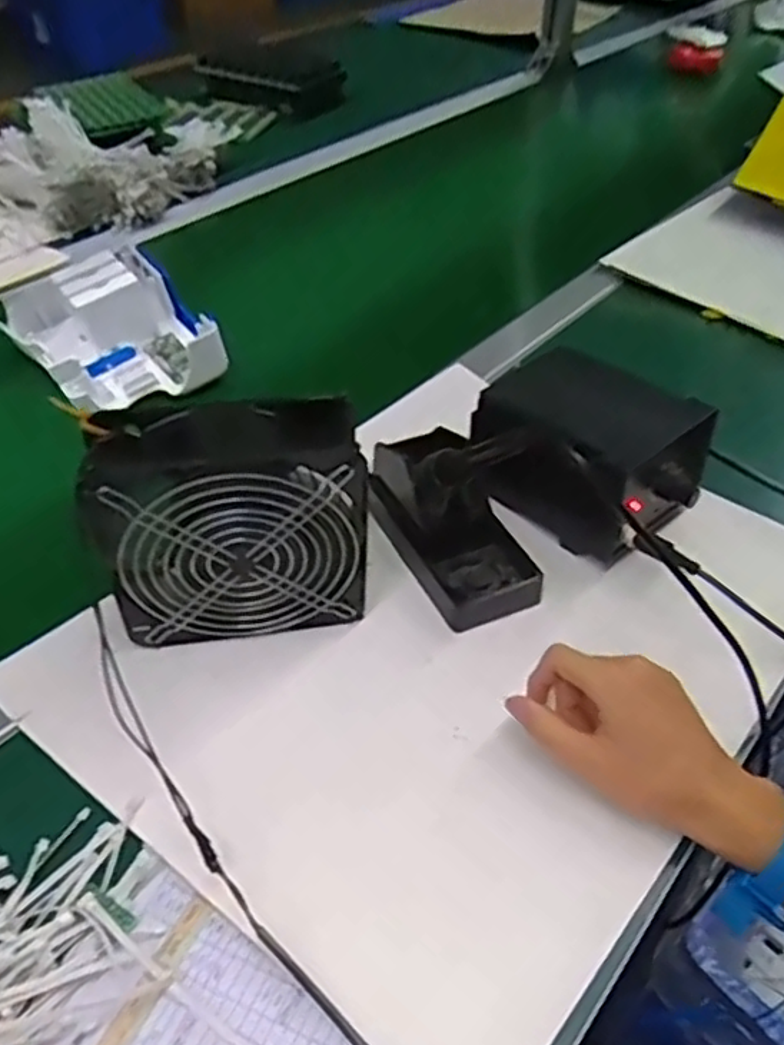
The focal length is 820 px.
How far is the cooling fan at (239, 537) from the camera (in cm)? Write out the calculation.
Edge pixels: (80, 521), (367, 521)
True span ≈ 17.7 cm
Span in pixels = 367 - 80 = 287 px
Depth = focal length × true span / span in pixels = 820 × 17.7 / 287 = 50.6 cm
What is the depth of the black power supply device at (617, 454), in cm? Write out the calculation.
Edge pixels: (474, 410), (696, 501)
True span ≈ 18.2 cm
Span in pixels = √((696 - 474)² + (501 - 410)²) = 240 px
Depth = focal length × true span / span in pixels = 820 × 18.2 / 240 = 62.2 cm
